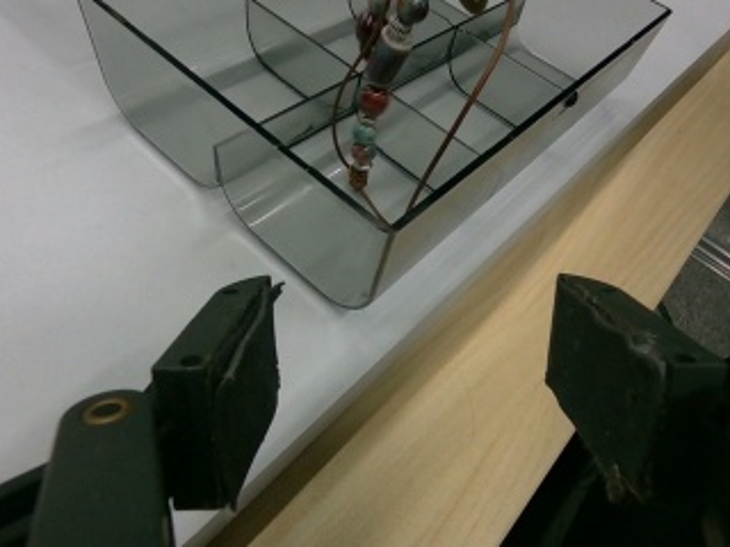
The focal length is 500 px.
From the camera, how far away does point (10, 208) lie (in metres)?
0.151

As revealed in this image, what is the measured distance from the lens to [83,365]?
127 millimetres

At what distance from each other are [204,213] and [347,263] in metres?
0.062

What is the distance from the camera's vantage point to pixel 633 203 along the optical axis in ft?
0.739

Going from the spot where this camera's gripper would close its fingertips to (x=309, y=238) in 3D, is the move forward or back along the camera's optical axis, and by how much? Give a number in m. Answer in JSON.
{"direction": "forward", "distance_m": 0.020}

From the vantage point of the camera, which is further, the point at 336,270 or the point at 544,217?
the point at 544,217

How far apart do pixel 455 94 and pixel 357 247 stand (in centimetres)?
13.1

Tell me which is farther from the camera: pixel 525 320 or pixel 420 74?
pixel 420 74

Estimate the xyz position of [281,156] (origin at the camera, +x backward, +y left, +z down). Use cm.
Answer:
(-11.9, 2.0, -2.8)

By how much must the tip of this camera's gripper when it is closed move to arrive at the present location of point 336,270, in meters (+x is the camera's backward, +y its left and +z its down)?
(-0.021, 0.020, -0.009)

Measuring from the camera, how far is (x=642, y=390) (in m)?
0.063

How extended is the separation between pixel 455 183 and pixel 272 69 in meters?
0.122

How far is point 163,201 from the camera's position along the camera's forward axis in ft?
0.530

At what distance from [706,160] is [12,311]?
30.6 centimetres

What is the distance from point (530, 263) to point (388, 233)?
107 mm

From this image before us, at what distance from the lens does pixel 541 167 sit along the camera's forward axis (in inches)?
8.06

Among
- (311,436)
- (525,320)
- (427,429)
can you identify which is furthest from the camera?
(525,320)

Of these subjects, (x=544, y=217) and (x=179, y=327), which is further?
(x=544, y=217)

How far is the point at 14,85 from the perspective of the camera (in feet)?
0.593

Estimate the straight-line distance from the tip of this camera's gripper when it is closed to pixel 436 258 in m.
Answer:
0.056

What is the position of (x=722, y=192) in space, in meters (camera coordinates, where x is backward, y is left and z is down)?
(-0.240, -0.178, -0.040)

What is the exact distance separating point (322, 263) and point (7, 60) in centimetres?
15.4

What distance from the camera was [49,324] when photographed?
13.2 cm

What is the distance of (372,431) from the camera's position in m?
0.148

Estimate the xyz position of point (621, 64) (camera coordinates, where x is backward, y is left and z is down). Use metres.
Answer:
(-0.190, -0.100, -0.081)

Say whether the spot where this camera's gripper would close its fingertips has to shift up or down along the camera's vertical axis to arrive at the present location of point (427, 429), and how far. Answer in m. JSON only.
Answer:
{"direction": "down", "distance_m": 0.041}

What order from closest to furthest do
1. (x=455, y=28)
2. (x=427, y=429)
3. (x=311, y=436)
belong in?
(x=311, y=436) < (x=427, y=429) < (x=455, y=28)
